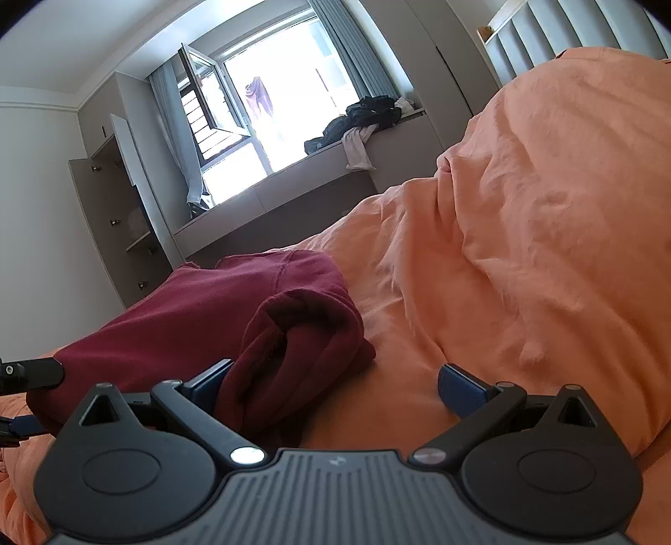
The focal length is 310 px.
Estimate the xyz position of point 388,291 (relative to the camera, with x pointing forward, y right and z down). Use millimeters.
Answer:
(252, 41, 1)

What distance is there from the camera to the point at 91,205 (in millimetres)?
1769

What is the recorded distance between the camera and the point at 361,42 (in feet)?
5.974

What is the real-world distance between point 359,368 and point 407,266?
117mm

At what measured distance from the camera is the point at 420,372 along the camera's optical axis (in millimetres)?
157

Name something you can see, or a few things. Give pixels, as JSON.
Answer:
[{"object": "garment", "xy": [293, 336]}]

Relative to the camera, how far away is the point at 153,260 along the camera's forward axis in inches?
90.95

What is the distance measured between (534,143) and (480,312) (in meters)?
0.239

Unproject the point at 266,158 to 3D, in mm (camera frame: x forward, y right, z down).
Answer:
(2394, -607, -1110)

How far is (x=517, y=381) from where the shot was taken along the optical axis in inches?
5.08

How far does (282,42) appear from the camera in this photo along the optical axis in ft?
7.172

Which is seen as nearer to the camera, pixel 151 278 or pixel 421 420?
pixel 421 420

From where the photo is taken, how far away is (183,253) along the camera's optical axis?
6.533ft

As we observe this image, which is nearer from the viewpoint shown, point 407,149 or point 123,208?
point 407,149

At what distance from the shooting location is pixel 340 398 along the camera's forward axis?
155mm

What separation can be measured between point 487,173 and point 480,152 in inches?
6.05

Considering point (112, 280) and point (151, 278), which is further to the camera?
point (151, 278)

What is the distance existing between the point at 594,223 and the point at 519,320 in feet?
0.265
